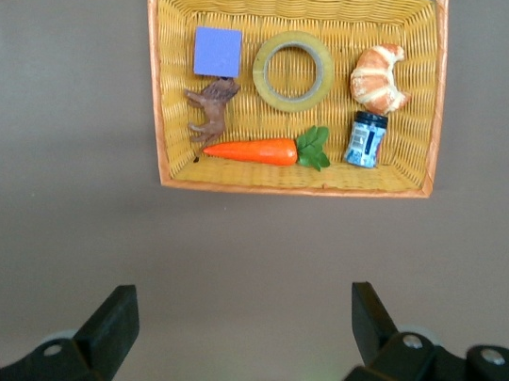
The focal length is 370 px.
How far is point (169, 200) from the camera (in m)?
0.59
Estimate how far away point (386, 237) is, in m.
0.60
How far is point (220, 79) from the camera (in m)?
0.53
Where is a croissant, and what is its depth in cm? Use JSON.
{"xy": [375, 91], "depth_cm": 51.2}
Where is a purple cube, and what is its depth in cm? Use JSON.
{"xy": [216, 44], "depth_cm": 48.3}
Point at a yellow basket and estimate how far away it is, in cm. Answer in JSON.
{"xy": [353, 16], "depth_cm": 52.2}
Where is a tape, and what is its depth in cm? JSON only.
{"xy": [302, 39], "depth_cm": 49.7}
